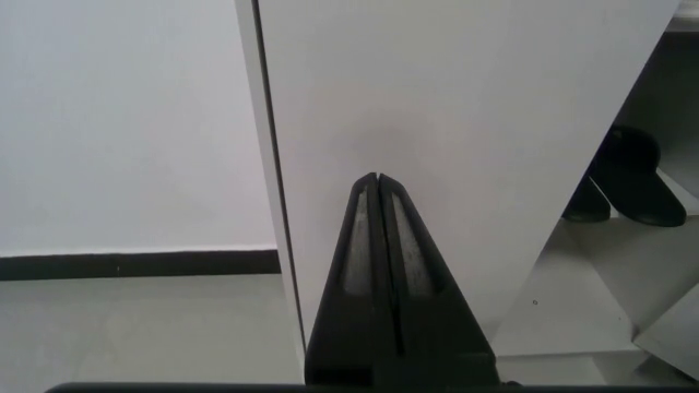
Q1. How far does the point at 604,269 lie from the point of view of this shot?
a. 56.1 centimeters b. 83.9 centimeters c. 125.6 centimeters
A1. a. 56.1 centimeters

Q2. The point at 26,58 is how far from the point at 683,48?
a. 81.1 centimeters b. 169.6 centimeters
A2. a. 81.1 centimeters

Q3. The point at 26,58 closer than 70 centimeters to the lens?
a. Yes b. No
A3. a. Yes

